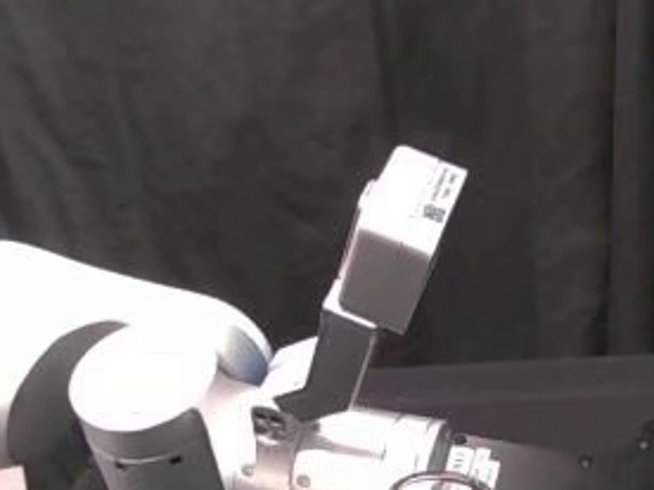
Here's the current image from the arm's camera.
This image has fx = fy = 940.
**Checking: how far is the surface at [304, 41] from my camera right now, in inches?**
46.0

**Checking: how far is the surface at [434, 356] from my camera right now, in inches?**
49.9

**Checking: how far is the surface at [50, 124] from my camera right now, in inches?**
50.1

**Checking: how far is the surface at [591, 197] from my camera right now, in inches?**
42.6

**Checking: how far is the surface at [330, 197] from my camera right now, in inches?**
48.4

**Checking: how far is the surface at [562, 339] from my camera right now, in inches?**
45.7

